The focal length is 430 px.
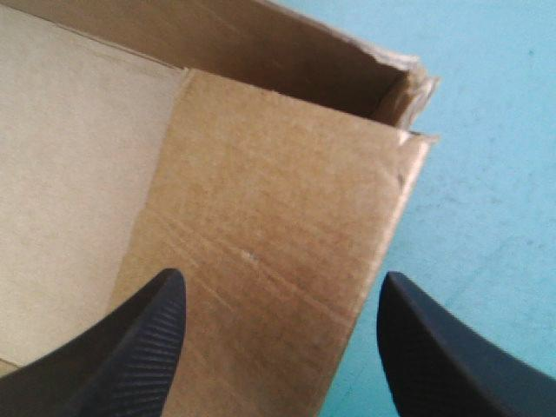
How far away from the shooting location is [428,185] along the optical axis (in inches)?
8.26

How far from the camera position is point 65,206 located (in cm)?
22.5

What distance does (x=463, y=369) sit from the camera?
74 mm

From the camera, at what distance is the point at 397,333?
10.5 centimetres

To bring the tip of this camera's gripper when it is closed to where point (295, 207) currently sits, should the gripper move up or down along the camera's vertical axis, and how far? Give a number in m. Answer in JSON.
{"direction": "up", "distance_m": 0.026}

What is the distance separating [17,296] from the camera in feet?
0.76

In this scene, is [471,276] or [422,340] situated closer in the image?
[422,340]

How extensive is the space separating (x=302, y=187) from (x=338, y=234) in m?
0.02

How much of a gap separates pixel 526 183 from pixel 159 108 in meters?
0.18

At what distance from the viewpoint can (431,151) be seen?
8.19 inches

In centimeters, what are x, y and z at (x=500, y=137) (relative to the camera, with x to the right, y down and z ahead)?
(10.6, -2.4, 20.5)

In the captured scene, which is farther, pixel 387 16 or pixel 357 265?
pixel 387 16

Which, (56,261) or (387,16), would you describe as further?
(56,261)

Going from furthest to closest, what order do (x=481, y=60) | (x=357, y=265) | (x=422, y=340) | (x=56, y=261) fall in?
(x=56, y=261) → (x=481, y=60) → (x=357, y=265) → (x=422, y=340)

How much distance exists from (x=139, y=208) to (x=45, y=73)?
3.25 inches

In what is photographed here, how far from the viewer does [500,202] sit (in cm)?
20.8

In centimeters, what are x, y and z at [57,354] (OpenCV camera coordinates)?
(-3.9, 3.0, 7.7)

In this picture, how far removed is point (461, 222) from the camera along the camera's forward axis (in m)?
0.21

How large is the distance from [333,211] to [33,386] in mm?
82

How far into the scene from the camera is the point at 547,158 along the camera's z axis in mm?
204

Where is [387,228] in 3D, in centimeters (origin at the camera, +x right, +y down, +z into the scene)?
(3.0, 1.1, 11.4)

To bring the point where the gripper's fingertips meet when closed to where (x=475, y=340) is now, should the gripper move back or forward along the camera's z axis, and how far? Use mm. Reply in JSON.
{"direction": "back", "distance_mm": 37}

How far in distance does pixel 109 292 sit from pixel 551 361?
0.23 meters

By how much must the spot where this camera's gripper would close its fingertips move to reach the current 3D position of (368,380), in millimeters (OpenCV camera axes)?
(46, 66, 99)

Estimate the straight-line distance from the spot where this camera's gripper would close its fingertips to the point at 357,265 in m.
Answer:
0.02

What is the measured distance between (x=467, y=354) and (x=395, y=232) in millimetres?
136

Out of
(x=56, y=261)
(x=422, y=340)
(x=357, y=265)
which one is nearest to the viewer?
(x=422, y=340)
